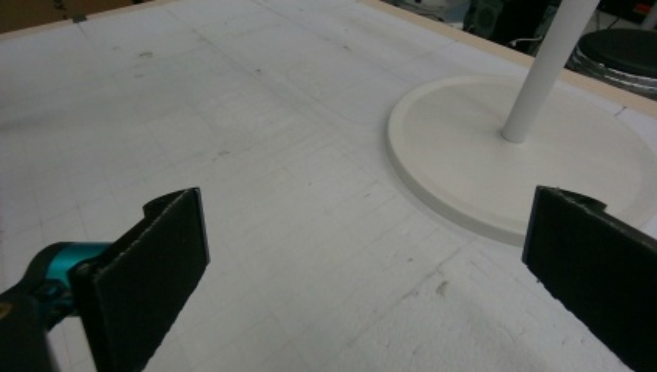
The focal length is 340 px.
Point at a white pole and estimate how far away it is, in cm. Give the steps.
Position in the image: (541, 79)
Edge pixels: (534, 61), (558, 73)
Span in pixels = sqrt((558 - 534)^2 + (73 - 61)^2) = 27 px
Physical span ≈ 1.7 cm
Depth = focal length * physical span / span in pixels = 340 * 1.7 / 27 = 21.4 cm
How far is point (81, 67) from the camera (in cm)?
40.1
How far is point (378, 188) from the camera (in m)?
0.25
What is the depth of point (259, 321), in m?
0.18
